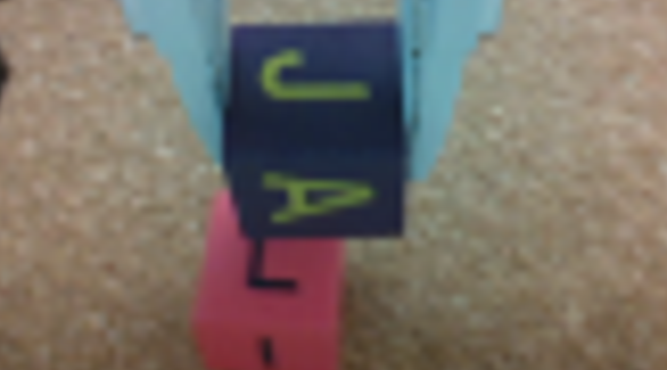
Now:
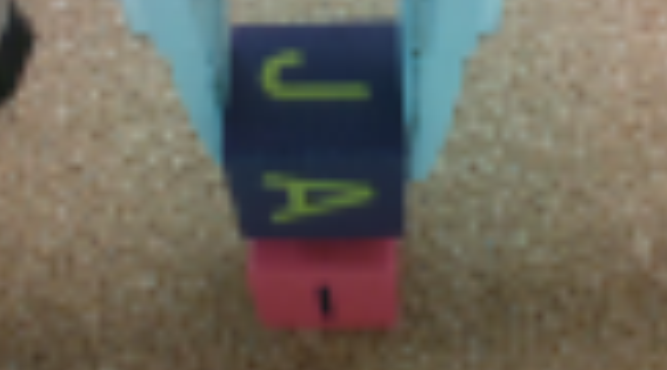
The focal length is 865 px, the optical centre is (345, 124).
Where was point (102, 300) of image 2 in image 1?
[54, 335]
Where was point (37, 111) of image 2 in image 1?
[5, 144]
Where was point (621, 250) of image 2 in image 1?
[554, 320]
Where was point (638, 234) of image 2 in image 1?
[570, 305]
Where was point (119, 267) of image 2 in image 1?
[73, 304]
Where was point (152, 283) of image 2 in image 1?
[103, 322]
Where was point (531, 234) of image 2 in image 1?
[470, 298]
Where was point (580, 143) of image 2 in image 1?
[524, 213]
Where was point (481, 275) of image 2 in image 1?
[420, 335]
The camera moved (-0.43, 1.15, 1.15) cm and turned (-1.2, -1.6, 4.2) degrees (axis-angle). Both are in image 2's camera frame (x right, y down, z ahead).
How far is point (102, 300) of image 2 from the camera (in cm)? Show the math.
Match in image 1: (54, 335)
Lens distortion: small
With the camera's turn undone = (54, 335) rotated by (1.2, 1.6, -4.2) degrees = (97, 334)
Parallax in y = 334 − 300 = 34 px
Pixels from centre = 334 − 124 = 210 px
Depth = (focal length × move down − pixels from centre × move ahead) / parallax = (865 × 1.15 − 210 × 1.15) / 34 = (994.75 − 241.5) / 34 = 753.25 / 34 = 22.2 cm
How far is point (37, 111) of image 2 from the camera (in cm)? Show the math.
Match in image 1: (5, 144)
Lens distortion: small
With the camera's turn undone = (5, 144) rotated by (1.2, 1.6, -4.2) degrees = (34, 149)
Parallax in y = 149 − 111 = 38 px
Pixels from centre = 149 − 124 = 25 px
Depth = (focal length × move down − pixels from centre × move ahead) / parallax = (865 × 1.15 − 25 × 1.15) / 38 = (994.75 − 28.75) / 38 = 966 / 38 = 25.4 cm
